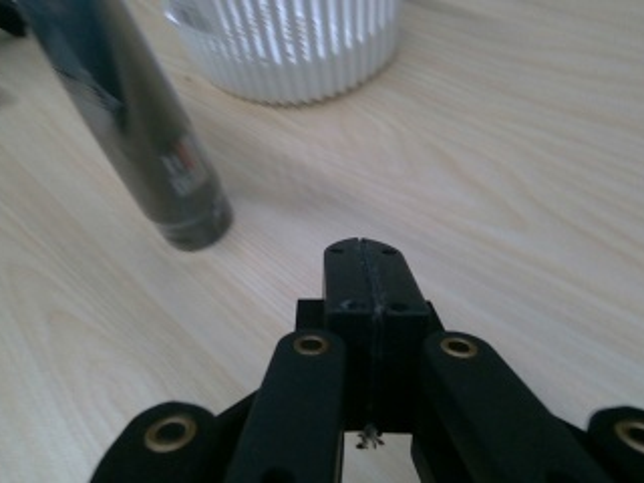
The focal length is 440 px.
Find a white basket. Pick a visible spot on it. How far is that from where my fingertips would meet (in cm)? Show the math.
Where the fingertips would meet: pixel (349, 266), depth ≈ 11.2 cm
White basket: pixel (282, 51), depth ≈ 22.4 cm
Forward = object depth - fingertip depth = 22.4 - 11.2 = 11.2 cm
Right of the fingertips ≈ -2.6 cm
Down from the fingertips ≈ -10.4 cm
Distance = √(forward² + right² + down²) = √(11.2² + (-2.6)² + (-10.4)²) = 15.5 cm
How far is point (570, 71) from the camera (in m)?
0.24
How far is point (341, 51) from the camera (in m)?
0.23
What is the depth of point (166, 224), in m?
0.20
